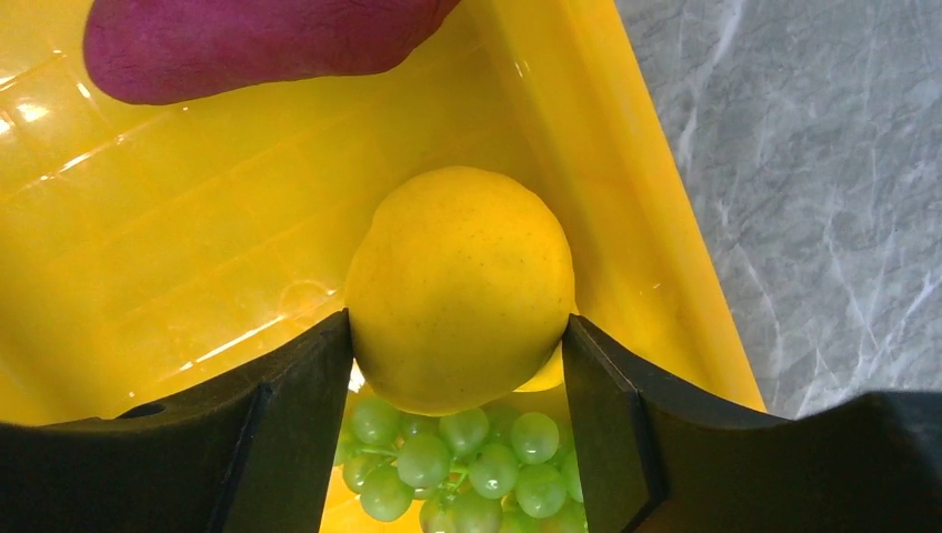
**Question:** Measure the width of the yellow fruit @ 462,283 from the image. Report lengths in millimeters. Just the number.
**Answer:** 61

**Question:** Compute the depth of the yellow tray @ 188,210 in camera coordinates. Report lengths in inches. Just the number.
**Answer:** 6.7

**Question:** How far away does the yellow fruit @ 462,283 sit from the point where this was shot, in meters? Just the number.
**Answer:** 0.115

